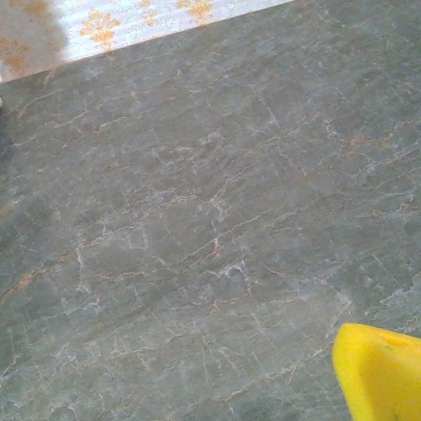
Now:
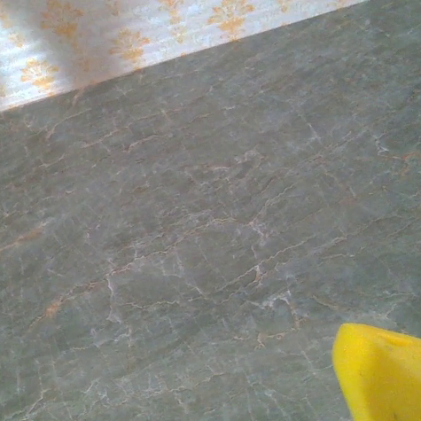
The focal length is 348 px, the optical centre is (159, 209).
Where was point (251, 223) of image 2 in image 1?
[211, 200]
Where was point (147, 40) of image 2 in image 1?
[118, 22]
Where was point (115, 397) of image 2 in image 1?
[84, 359]
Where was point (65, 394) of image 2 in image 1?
[36, 359]
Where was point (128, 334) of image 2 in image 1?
[96, 303]
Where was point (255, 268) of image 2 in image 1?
[214, 240]
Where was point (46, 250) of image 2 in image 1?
[18, 226]
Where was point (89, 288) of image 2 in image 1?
[60, 261]
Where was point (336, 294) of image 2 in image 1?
[284, 263]
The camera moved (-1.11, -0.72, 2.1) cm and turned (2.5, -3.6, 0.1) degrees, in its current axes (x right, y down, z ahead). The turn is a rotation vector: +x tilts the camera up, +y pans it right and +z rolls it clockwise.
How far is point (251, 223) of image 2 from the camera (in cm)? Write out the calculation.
Match in image 1: (211, 200)
Lens distortion: small
Without the rotation = (211, 200) rotated by (-2.5, 3.6, -0.1) degrees = (234, 215)
Shift in x = 234 − 251 = -17 px
Pixels from centre = 234 − 159 = 75 px
Depth = (focal length × move right − pixels from centre × move ahead) ÷ shift = (348 × (-1.11) − 75 × 2.1) ÷ (-17) = (-386.28 − 157.5) ÷ (-17) = -543.78 ÷ (-17) = 32.0 cm
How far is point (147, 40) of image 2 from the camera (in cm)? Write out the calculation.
Match in image 1: (118, 22)
Lens distortion: small
Without the rotation = (118, 22) rotated by (-2.5, 3.6, -0.1) degrees = (140, 42)
Shift in x = 140 − 147 = -7 px, too small to triangulate
Depth by eye ≈ 48.2 cm
